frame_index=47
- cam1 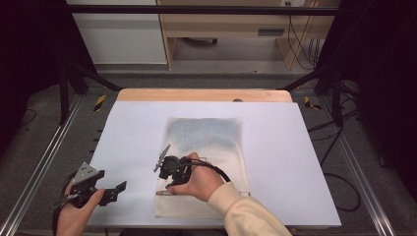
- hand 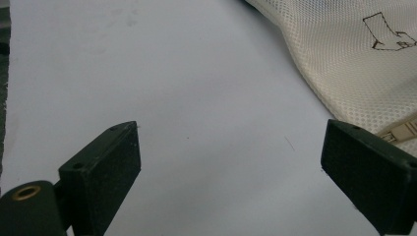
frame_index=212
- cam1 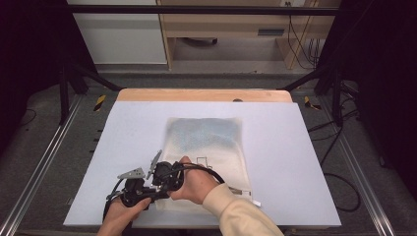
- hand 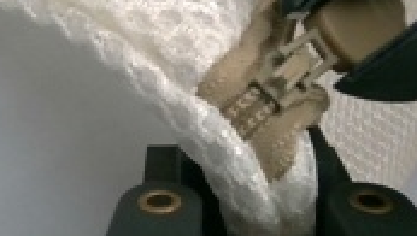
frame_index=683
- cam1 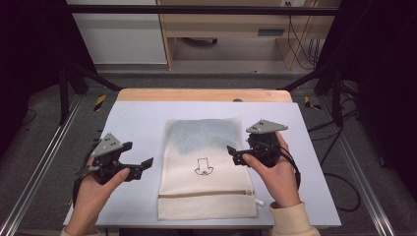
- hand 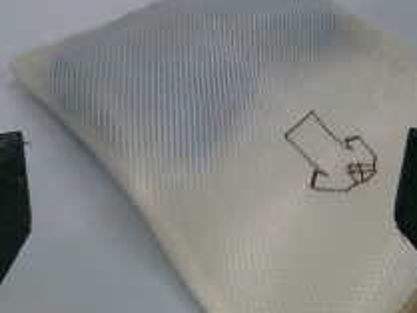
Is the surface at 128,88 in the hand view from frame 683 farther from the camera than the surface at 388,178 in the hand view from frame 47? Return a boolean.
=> true
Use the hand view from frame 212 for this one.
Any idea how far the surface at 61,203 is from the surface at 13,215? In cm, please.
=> 1.1 cm
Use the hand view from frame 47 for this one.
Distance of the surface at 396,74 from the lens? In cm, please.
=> 21.1 cm
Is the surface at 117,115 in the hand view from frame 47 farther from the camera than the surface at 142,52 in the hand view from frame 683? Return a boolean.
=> false
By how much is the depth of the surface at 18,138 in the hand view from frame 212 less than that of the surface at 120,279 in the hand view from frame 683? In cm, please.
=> 13.7 cm
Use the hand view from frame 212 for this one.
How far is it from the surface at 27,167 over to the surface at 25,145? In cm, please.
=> 0.5 cm
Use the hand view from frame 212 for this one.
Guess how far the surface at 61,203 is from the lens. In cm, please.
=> 11.4 cm
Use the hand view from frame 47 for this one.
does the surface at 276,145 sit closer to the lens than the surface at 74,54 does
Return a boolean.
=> true
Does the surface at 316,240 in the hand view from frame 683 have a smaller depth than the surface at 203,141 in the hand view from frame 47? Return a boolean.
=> false
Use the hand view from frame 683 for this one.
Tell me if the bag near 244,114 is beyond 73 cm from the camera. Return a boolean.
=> false
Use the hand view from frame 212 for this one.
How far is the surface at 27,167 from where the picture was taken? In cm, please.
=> 11.3 cm
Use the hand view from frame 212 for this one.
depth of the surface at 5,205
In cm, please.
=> 10.6 cm
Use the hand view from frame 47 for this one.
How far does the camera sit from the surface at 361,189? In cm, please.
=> 7.3 cm
